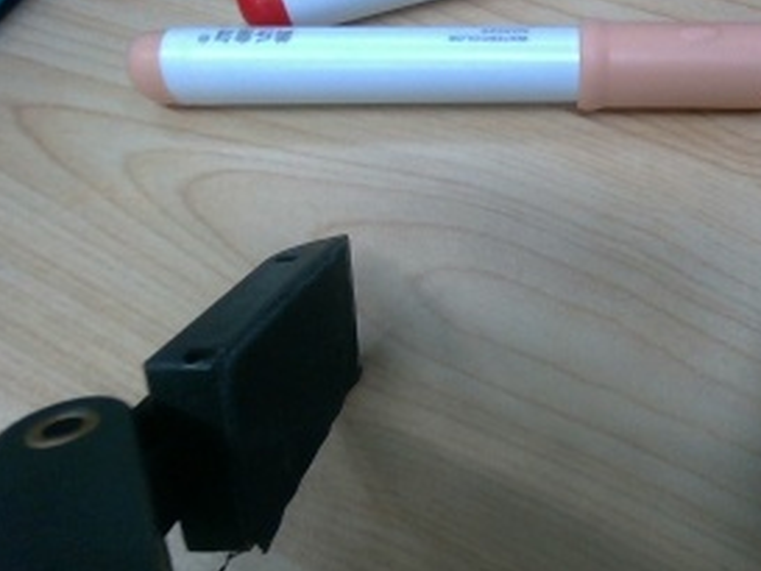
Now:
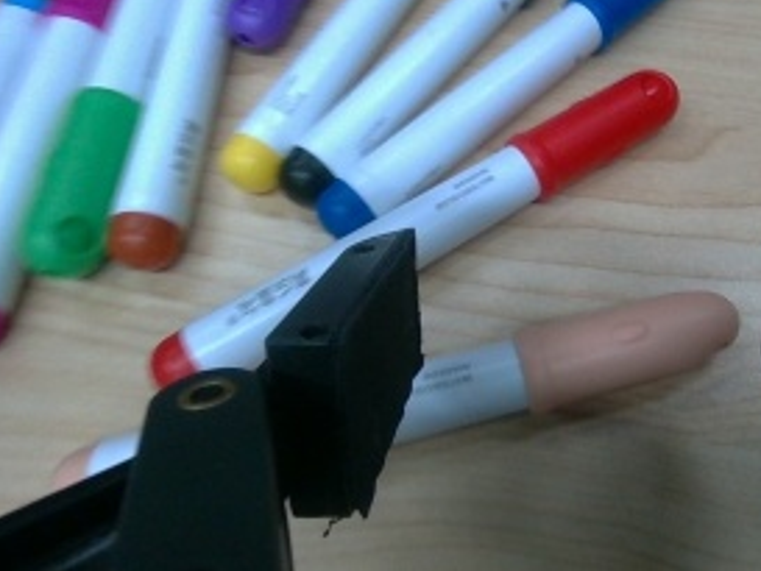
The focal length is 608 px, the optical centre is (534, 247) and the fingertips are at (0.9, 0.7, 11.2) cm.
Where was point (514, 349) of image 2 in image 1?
[577, 31]
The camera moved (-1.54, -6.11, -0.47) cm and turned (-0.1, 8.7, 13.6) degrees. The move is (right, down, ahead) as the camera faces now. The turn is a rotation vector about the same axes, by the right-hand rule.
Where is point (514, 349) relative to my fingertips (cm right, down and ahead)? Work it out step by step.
In image 1: (577, 31)
Lens distortion: small
Corrected for the turn = (577, 31) rotated by (0.1, -8.7, -13.6) degrees = (433, 35)
Parallax in y = 35 − 349 = -314 px
Pixels from centre = 35 − 247 = -212 px
Depth = (focal length × move down − pixels from centre × move ahead) / parallax = (608 × (-6.11) − (-212) × (-0.47)) / (-314) = (-3714.88 − 99.64) / (-314) = -3814.52 / (-314) = 12.1 cm
Right of the camera = (x − centre x) × depth / focal length = (514 − 534) × 12.1 / 608 = -0.4 cm
Down from the camera = (y − centre y) × depth / focal length = (349 − 247) × 12.1 / 608 = 2.0 cm
From the fingertips = (right, down, depth) − fingertips = (-0.4, 2.0, 12.1) − (0.9, 0.7, 11.2) = (-1.3, 1.3, 0.9) cm
Would closing now pinch that exact spot? maybe
